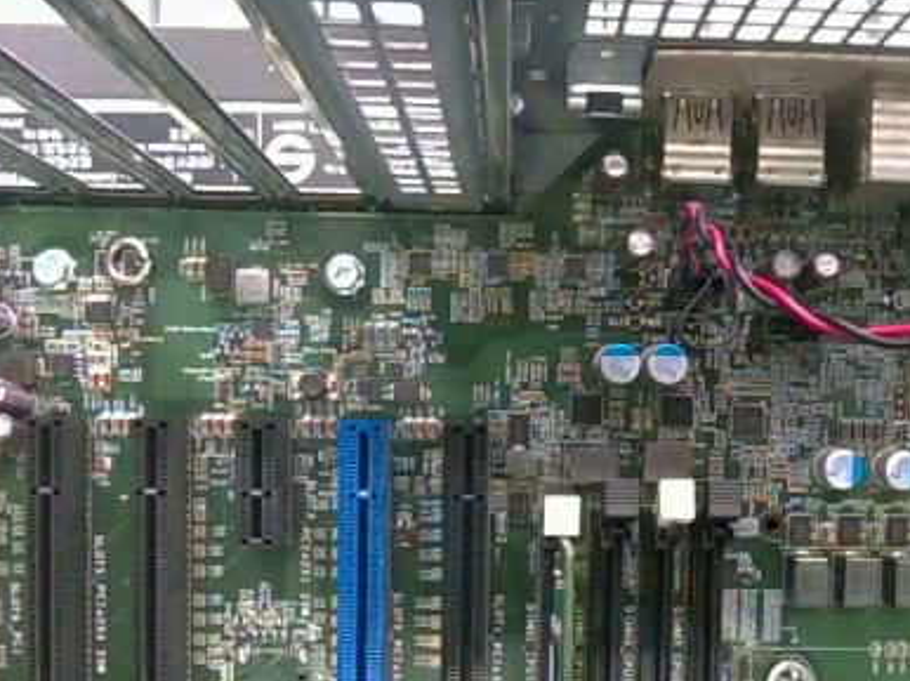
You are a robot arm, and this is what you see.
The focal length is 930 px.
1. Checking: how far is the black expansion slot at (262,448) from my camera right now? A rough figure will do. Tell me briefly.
The distance between the lens and the black expansion slot at (262,448) is 7 inches.
